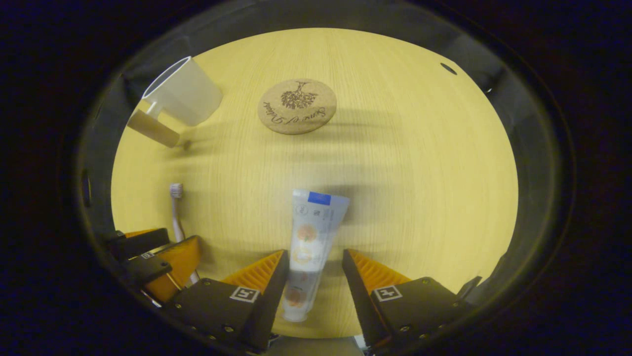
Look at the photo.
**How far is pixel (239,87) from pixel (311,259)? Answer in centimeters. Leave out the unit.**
28.3

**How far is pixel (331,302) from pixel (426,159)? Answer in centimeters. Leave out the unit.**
23.2

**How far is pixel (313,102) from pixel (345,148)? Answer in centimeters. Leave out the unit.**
8.3

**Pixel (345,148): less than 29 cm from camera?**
Yes

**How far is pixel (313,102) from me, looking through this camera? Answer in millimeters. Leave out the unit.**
178

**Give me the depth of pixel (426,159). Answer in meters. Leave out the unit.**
0.164

